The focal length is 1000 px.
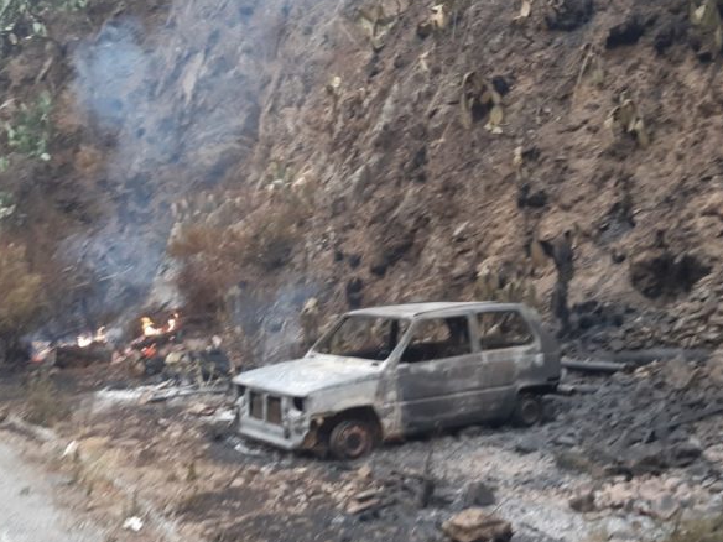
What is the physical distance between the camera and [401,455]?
30.6 ft

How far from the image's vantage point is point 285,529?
7.17m

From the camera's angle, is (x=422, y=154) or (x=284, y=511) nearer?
(x=284, y=511)

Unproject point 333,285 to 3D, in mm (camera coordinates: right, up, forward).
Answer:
(-466, -237, 16514)

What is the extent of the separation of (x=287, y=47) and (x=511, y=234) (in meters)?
12.7

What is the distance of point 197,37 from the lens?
28475 mm

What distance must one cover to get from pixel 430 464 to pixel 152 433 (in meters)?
4.13

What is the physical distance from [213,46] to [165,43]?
2.66 m

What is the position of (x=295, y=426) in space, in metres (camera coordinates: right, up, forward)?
(-0.61, -1.42, 9.04)

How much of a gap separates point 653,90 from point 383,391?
7265 millimetres

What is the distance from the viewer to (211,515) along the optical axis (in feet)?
25.1

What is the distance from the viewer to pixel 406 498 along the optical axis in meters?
7.75

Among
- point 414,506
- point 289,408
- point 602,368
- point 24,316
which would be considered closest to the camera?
point 414,506

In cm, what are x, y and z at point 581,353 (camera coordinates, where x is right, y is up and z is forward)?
(264, -100, 1223)

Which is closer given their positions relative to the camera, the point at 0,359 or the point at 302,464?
the point at 302,464

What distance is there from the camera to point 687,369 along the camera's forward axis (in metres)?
10.2

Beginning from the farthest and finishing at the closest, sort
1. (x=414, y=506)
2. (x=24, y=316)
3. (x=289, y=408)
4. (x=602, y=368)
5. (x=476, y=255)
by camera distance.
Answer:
1. (x=24, y=316)
2. (x=476, y=255)
3. (x=602, y=368)
4. (x=289, y=408)
5. (x=414, y=506)

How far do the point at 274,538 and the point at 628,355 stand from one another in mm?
5985

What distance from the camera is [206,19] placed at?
1123 inches

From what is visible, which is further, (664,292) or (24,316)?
(24,316)

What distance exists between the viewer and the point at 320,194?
18.7 meters

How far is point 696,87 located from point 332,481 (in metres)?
8.33

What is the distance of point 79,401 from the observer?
1416 cm
